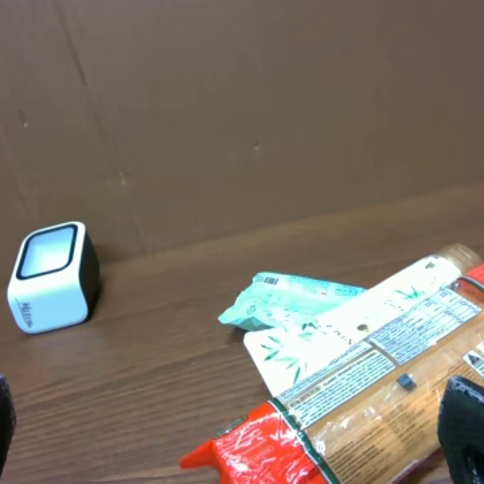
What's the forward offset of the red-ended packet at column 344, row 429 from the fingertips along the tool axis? ~10.9 cm
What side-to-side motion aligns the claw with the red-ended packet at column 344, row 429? 6.7 cm to the right
